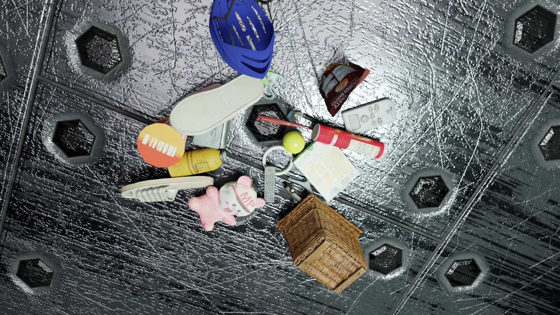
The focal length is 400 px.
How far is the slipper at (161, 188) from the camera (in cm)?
119.1
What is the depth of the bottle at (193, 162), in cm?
117.6
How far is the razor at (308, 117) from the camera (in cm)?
116.6
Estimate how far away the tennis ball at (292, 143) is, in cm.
116.4
